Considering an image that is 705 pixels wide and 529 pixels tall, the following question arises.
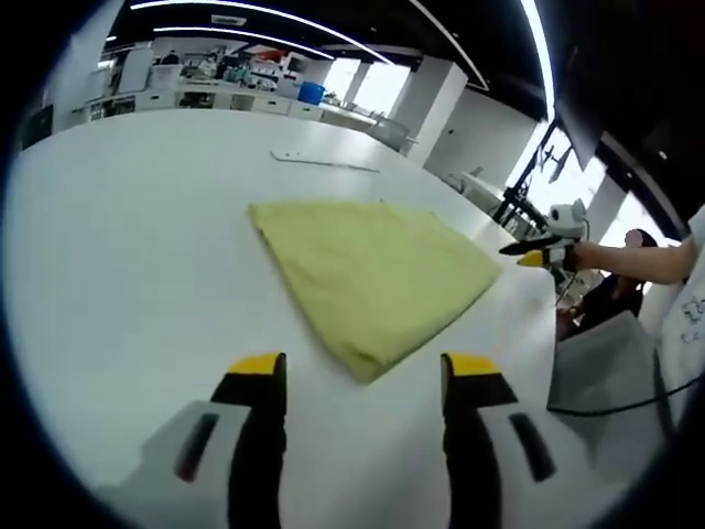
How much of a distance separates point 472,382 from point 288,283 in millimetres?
157

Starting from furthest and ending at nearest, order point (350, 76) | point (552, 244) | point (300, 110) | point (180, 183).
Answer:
1. point (350, 76)
2. point (300, 110)
3. point (552, 244)
4. point (180, 183)

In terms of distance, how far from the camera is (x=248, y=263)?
0.186 m

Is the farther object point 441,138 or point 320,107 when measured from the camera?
point 441,138

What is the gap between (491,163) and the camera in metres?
4.166

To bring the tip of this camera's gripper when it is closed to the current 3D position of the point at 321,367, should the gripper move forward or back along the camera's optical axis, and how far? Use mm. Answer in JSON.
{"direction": "forward", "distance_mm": 19}

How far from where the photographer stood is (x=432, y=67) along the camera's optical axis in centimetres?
335.0

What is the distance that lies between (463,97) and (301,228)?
5.973 metres

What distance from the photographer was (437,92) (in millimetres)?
3451

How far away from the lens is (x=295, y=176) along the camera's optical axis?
0.363 m

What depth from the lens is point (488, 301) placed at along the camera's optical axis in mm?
300

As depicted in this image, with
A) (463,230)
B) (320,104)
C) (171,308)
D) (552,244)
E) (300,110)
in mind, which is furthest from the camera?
(320,104)

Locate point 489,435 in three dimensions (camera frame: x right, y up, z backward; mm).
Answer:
(38, -53, -46)

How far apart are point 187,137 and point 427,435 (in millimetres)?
621

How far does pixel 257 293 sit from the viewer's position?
168 mm

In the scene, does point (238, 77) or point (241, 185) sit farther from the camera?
point (238, 77)

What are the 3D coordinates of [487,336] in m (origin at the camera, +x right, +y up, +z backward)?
(0.150, -0.094, -0.236)

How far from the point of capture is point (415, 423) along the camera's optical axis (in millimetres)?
131

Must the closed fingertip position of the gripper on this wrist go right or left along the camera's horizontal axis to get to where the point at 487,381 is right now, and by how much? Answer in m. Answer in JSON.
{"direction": "right", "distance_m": 0.055}

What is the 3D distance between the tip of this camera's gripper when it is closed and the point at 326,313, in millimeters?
56

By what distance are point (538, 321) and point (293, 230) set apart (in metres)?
0.429

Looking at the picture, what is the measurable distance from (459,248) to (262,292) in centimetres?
33.7

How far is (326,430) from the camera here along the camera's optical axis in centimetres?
11.0

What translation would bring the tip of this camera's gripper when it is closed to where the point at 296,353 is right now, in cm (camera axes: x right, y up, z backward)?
(-4.2, -1.5, -2.1)

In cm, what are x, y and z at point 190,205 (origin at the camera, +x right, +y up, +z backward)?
(-19.6, 5.9, -20.6)

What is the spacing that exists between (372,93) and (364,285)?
666.4cm

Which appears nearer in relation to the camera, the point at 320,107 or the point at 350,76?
the point at 320,107
